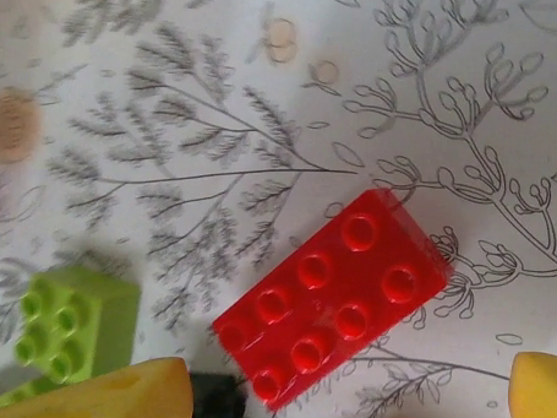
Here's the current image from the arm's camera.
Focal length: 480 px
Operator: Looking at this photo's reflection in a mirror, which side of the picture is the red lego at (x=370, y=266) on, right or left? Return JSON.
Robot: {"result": "left"}
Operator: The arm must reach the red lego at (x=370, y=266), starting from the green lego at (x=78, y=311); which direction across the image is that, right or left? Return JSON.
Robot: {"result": "right"}
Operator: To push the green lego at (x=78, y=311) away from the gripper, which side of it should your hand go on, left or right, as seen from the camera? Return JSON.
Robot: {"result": "right"}
